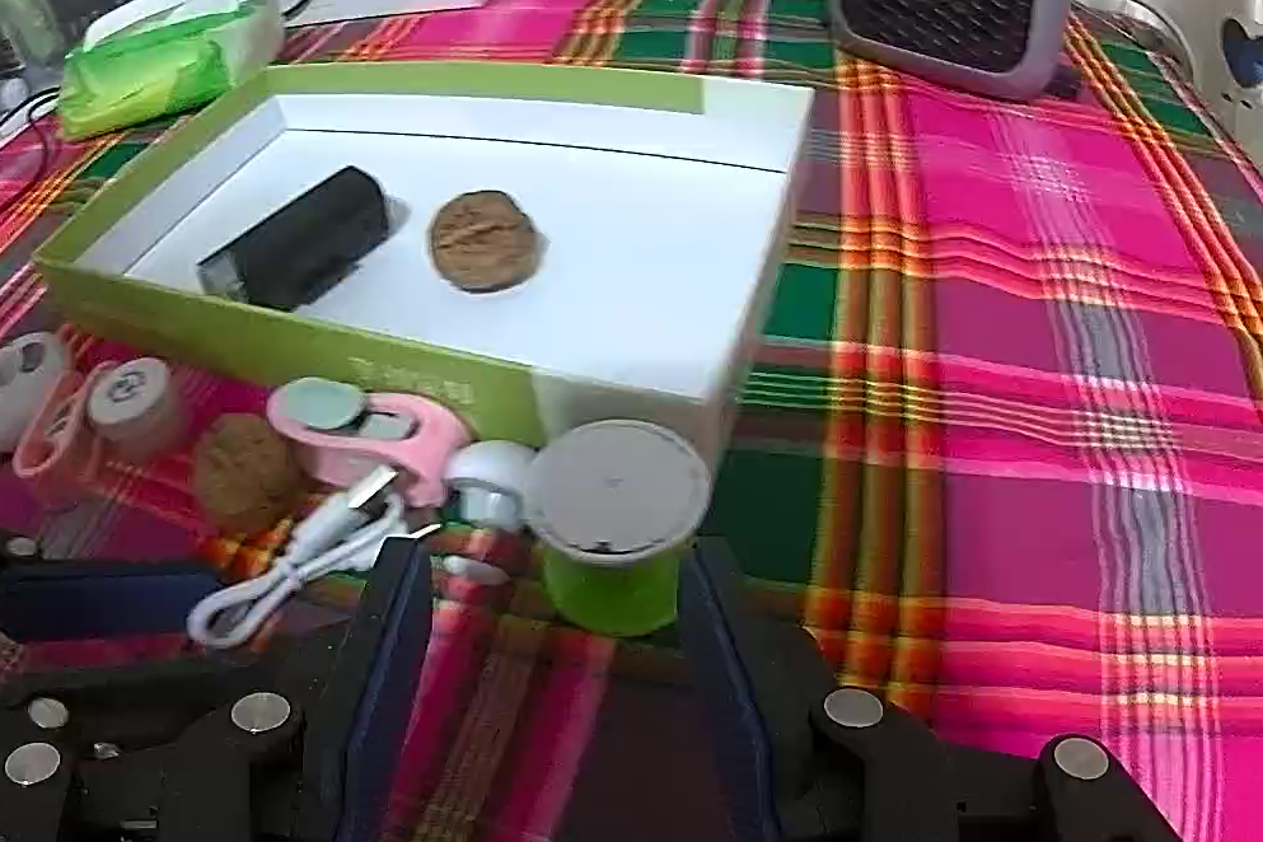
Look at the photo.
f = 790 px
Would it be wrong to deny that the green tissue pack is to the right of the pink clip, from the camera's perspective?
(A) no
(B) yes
(A)
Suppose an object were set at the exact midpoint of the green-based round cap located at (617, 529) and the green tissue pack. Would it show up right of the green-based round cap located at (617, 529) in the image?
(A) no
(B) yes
(A)
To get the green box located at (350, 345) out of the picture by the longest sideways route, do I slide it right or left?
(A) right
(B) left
(A)
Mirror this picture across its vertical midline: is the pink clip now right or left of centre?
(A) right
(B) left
(A)
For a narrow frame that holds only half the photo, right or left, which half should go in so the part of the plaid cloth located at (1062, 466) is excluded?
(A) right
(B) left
(B)
